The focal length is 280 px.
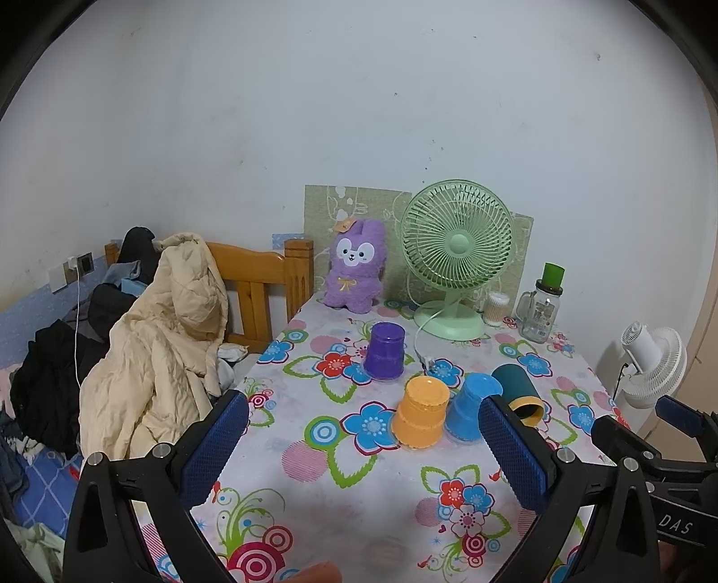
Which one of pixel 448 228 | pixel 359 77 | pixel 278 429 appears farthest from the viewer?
pixel 359 77

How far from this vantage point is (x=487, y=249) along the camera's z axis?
44.6 centimetres

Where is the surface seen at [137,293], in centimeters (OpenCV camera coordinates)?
(-72.7, -6.4, 67.4)

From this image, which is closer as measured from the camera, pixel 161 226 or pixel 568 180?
pixel 568 180

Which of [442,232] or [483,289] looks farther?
[483,289]

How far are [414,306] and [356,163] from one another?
1.313 ft

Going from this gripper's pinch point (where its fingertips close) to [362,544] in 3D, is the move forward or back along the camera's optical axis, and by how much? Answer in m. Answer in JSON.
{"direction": "forward", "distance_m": 0.070}

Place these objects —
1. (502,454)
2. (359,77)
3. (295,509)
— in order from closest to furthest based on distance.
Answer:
(502,454), (295,509), (359,77)

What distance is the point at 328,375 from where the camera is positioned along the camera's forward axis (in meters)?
0.447

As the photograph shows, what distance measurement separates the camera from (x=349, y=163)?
613mm

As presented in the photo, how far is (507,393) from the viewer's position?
35.5 cm

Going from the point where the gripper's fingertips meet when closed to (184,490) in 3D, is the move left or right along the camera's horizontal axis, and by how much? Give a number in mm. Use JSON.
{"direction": "left", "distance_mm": 50}

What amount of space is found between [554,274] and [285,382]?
60.6cm

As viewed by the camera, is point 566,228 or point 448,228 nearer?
point 448,228

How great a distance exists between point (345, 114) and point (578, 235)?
0.707m

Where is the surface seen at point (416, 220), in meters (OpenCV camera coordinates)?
(0.099, -0.167, 0.471)

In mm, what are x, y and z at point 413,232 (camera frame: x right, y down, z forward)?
(95, -147, 483)

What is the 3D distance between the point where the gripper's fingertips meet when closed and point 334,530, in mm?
203

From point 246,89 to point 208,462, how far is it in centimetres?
87.3

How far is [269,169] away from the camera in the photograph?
64.1 centimetres

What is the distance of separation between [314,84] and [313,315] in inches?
23.94

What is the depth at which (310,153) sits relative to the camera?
2.006 feet

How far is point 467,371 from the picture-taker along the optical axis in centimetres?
47.4

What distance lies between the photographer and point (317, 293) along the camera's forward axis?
2.453ft

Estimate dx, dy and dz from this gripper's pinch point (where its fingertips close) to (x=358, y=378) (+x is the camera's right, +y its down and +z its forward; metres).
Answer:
(-0.005, 0.072, 0.313)

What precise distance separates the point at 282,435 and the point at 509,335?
1.815ft

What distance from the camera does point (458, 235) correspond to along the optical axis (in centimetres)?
44.2
